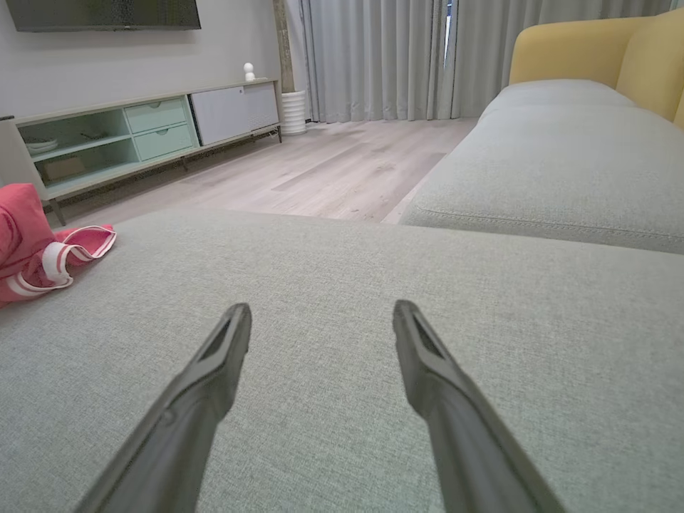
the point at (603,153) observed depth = 67 centimeters
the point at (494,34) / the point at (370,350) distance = 360 centimeters
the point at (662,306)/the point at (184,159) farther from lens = the point at (184,159)
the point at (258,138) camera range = 333 centimeters
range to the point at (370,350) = 23 centimeters
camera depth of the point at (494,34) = 306 centimeters
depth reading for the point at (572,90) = 164 centimeters
